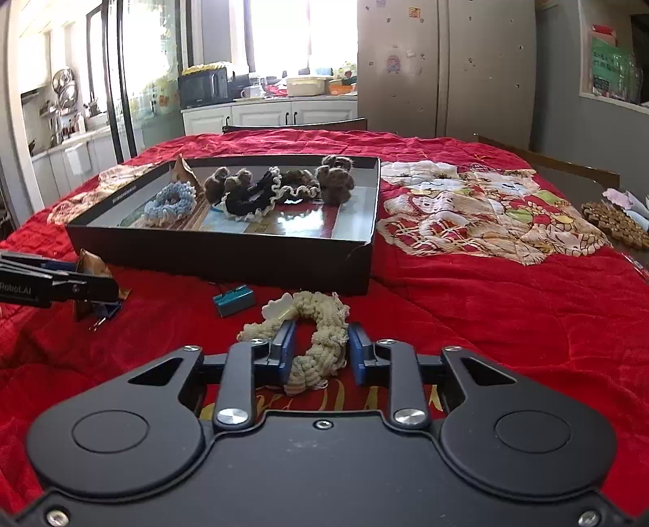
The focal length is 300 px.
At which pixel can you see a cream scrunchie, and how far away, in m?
(320, 324), 0.145 m

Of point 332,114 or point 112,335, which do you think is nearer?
point 112,335

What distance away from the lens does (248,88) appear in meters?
1.869

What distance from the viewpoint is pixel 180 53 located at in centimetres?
186.5

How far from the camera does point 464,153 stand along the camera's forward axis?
0.533 meters

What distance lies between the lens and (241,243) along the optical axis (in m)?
0.200

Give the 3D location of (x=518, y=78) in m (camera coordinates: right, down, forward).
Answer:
(0.949, -0.861, 1.052)

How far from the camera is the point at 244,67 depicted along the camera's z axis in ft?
6.539

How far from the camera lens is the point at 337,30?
1789 mm

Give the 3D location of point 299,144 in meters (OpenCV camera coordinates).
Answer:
(-0.046, -0.220, 0.574)

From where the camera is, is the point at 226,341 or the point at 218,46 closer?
the point at 226,341

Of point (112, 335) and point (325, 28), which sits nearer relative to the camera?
point (112, 335)

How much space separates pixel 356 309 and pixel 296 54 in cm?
240.0

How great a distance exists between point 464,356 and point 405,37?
1.515m

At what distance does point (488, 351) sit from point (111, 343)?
0.242m

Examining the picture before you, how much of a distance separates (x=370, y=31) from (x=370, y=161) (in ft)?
4.038

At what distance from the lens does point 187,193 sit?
0.312 metres

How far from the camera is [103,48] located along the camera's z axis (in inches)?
46.50
